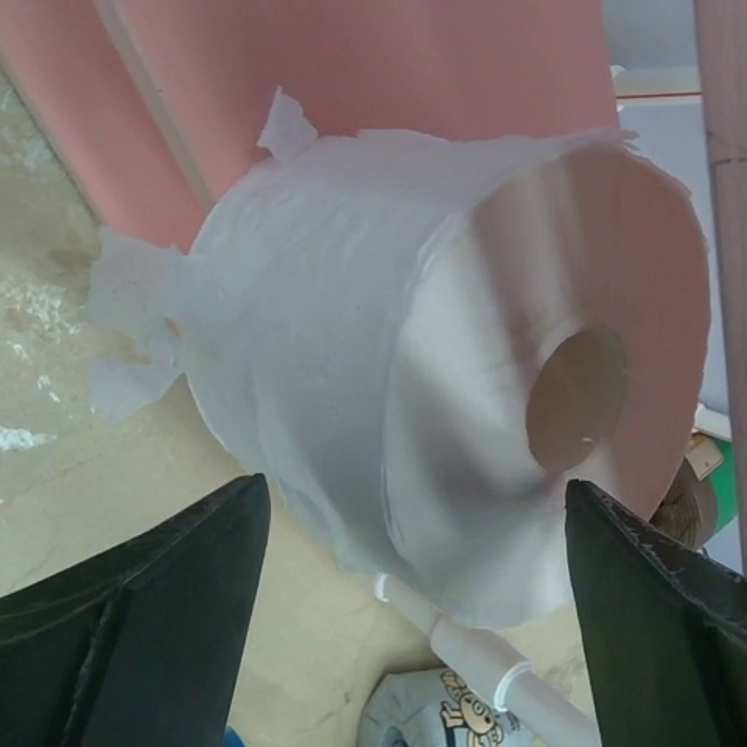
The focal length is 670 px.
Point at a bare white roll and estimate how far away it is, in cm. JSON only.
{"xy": [410, 260], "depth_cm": 11.4}
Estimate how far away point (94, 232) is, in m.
0.344
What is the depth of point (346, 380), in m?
0.120
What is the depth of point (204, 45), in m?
0.173
